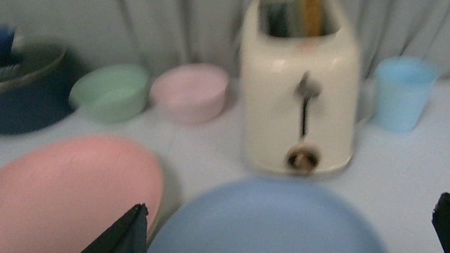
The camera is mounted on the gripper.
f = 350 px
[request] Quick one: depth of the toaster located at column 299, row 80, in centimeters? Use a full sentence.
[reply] The depth of the toaster located at column 299, row 80 is 33.8 cm.
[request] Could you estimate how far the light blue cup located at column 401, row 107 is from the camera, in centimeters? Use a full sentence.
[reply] The light blue cup located at column 401, row 107 appears at a camera distance of 45.6 cm.
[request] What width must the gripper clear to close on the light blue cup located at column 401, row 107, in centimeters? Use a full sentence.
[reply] The estimated width of the light blue cup located at column 401, row 107 is 6.9 cm.
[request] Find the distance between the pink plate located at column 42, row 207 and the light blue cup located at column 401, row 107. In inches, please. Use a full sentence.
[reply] The segment joining the pink plate located at column 42, row 207 and the light blue cup located at column 401, row 107 has a length of 18.0 in.
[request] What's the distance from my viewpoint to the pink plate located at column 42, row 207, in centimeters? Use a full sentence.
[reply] The distance from the camera to the pink plate located at column 42, row 207 is 40.6 cm.
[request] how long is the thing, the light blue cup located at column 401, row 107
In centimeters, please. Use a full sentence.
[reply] The object referred to as the light blue cup located at column 401, row 107 is roughly 10.3 cm long.
